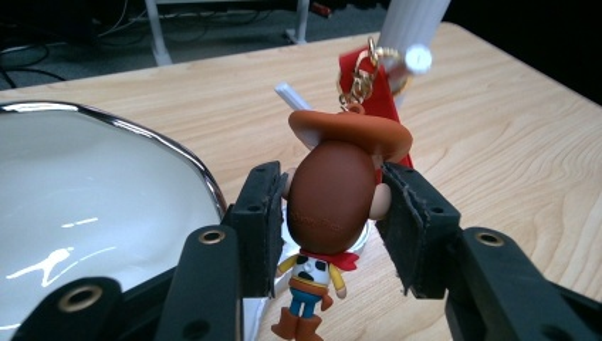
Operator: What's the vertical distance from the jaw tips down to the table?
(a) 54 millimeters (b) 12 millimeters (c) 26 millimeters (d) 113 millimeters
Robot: d
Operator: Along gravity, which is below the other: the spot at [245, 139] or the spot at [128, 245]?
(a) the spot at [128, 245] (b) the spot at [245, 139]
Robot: b
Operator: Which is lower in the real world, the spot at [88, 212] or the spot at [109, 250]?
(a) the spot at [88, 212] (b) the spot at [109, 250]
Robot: b
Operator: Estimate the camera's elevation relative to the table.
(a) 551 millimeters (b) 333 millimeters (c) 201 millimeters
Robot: c
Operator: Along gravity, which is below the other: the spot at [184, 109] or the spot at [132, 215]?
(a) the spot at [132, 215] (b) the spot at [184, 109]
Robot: b
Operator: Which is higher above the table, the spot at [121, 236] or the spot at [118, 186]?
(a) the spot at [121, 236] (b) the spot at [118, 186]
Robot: b
